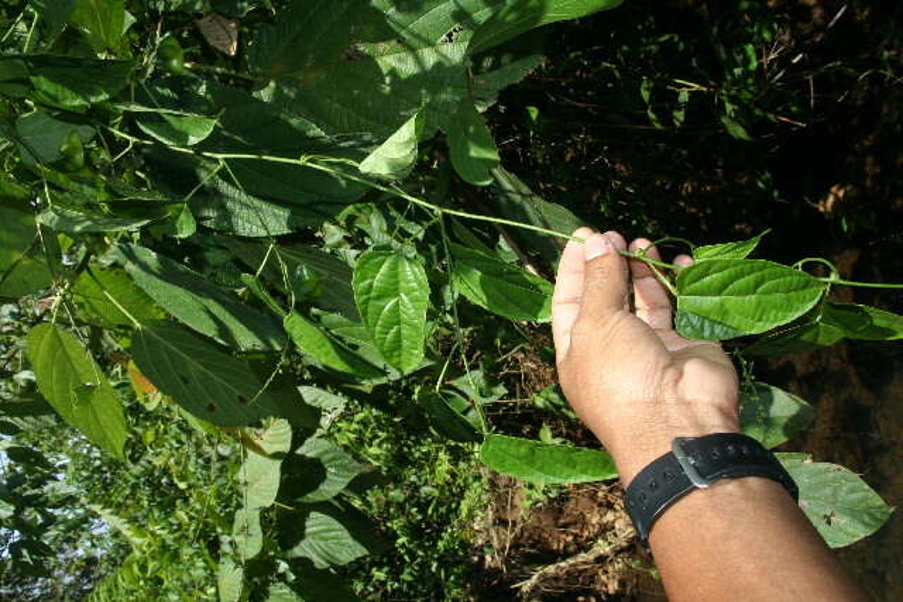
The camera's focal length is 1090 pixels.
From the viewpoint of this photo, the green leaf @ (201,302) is 593 mm away.
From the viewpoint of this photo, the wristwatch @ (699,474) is 497 mm away.
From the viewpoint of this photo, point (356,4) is 576 mm away.
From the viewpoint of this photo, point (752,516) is 486 mm away.
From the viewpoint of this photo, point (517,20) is 505 mm away.
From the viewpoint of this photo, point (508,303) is 521 mm away.
